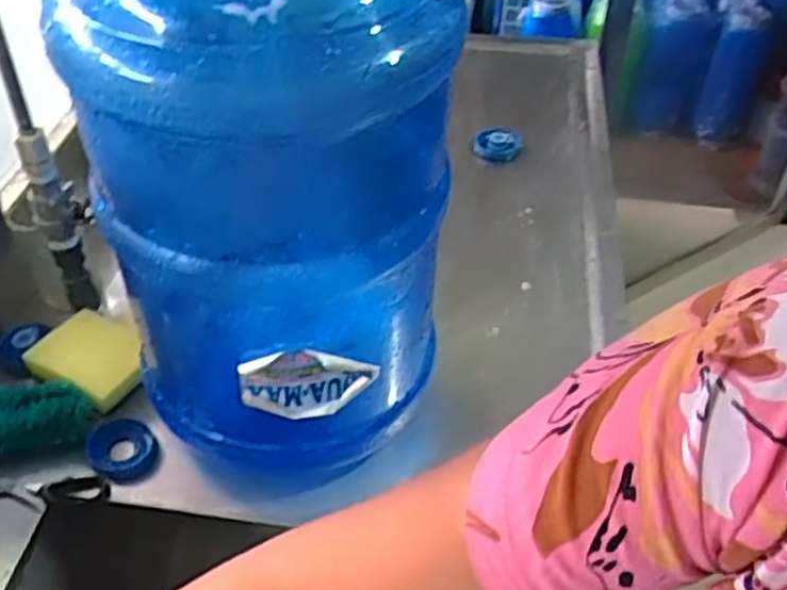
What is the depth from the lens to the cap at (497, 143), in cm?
101.6
